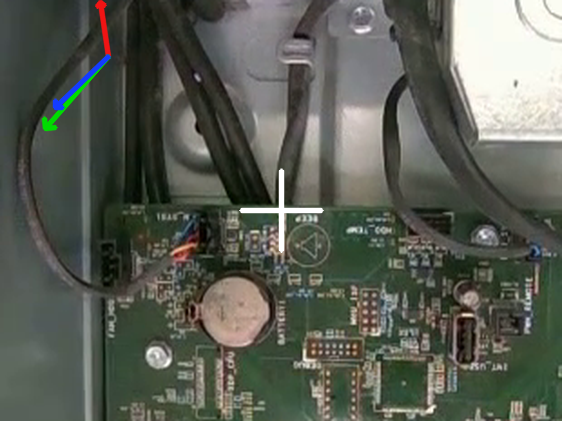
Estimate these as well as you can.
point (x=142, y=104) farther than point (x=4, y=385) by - 6.1 cm
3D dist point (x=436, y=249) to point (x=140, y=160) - 9.5 cm
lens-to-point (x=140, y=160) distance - 23.1 cm
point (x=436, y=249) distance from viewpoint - 20.3 cm
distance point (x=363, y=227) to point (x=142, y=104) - 7.9 cm
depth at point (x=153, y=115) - 23.1 cm
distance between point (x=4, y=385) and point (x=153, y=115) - 9.5 cm
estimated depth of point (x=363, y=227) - 20.6 cm
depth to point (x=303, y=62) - 22.0 cm
